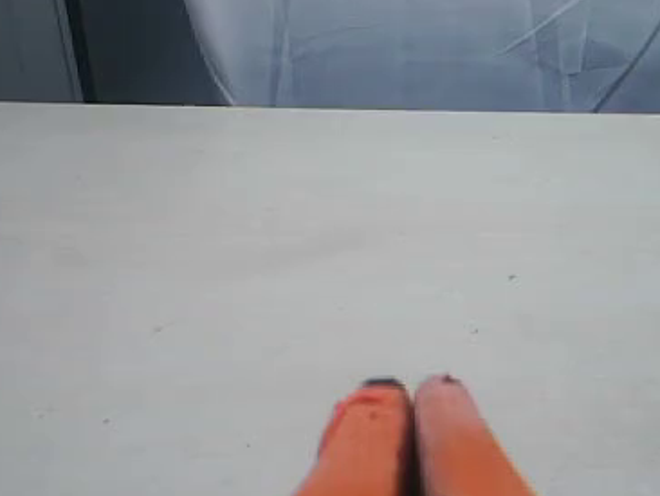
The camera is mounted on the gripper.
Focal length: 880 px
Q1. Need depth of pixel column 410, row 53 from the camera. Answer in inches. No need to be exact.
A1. The depth is 29 in.

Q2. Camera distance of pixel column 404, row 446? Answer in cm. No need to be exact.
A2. 10 cm.

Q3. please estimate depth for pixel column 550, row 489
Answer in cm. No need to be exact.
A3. Its depth is about 35 cm.

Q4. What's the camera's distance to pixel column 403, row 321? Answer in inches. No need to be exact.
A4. Somewhere near 18 in.

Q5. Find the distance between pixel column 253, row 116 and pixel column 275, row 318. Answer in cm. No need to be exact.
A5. It's about 26 cm.

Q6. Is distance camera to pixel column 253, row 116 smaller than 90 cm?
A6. yes

